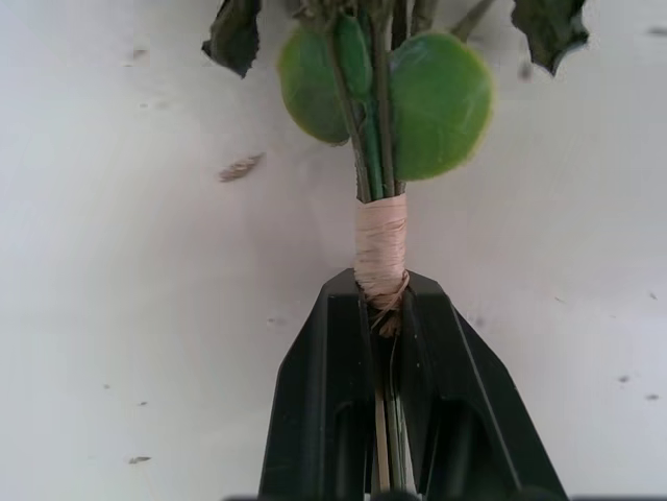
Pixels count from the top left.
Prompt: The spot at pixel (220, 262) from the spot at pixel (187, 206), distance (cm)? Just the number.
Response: 1.7

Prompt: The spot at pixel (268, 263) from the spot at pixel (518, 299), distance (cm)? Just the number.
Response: 6.6

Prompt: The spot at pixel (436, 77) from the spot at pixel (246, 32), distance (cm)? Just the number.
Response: 4.2

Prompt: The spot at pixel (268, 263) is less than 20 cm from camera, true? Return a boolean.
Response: true

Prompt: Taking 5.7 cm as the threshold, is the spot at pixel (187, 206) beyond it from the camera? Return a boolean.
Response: true

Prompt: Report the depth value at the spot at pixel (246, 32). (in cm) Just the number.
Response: 8.7

